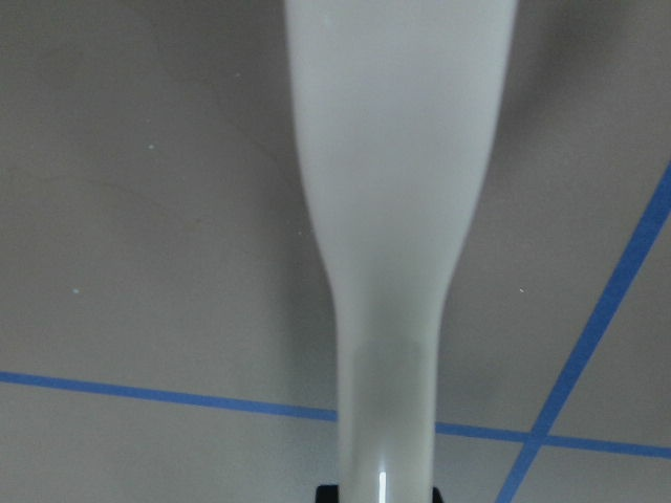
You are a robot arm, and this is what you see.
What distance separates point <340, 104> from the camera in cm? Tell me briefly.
Maybe 14.0 cm.

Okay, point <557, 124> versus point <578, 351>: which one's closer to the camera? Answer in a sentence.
It looks like point <557, 124> is nearer.

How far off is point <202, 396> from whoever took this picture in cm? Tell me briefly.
Approximately 28.5 cm.

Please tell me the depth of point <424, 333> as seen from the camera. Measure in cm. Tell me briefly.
Maybe 17.1 cm.

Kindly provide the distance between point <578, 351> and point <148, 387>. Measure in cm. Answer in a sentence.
I get 23.7 cm.

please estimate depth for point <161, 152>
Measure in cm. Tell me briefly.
Approximately 19.7 cm.

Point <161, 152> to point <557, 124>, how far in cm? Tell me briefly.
Around 15.2 cm.

